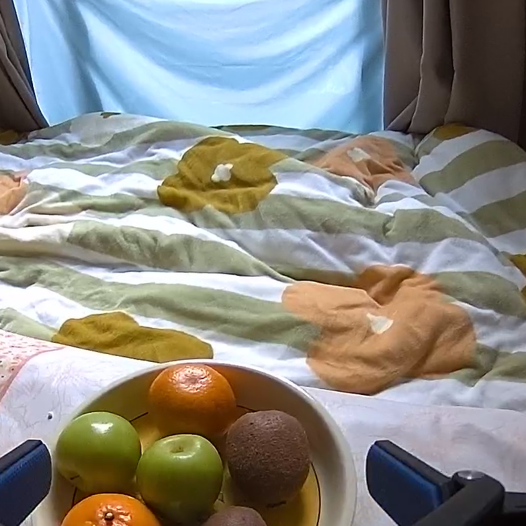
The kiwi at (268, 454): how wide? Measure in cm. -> It measures about 5.1 cm.
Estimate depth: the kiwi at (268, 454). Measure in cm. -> Approximately 28.5 cm.
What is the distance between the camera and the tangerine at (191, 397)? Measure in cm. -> It's about 31.8 cm away.
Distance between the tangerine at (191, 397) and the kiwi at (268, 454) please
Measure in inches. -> Roughly 2.5 in in a straight line.
